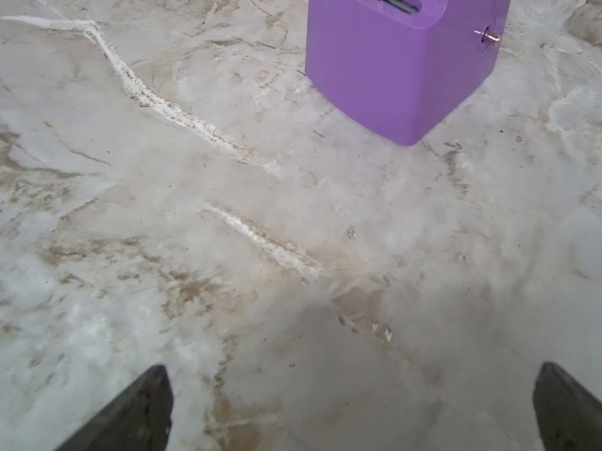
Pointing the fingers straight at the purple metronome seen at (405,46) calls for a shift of 2.2 centimeters right and 6.0 centimeters up.
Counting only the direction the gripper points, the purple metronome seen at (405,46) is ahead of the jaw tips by 11.8 centimeters.
